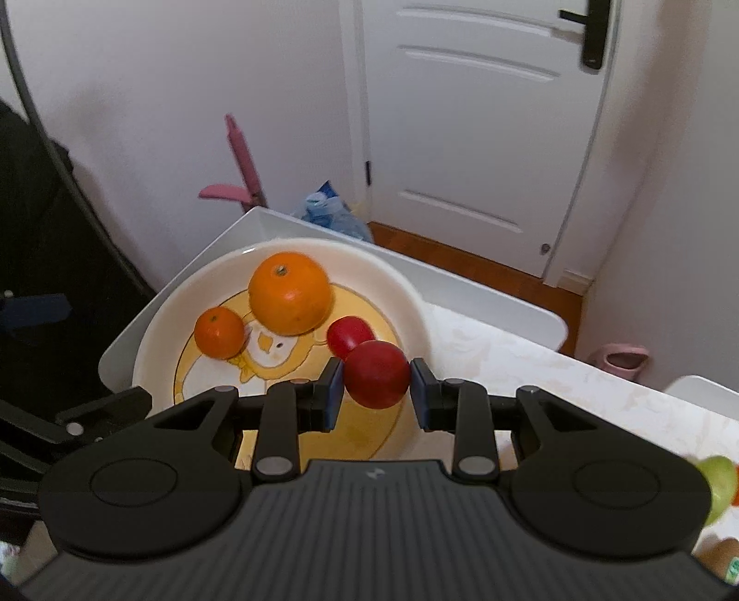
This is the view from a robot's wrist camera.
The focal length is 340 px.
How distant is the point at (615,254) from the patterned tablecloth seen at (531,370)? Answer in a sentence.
I'd say 1.000 m.
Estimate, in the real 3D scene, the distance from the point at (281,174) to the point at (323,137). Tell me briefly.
About 0.219 m apart.
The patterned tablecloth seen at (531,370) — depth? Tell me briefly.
About 0.219 m from the camera.
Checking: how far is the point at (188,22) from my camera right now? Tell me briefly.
Around 0.479 m.
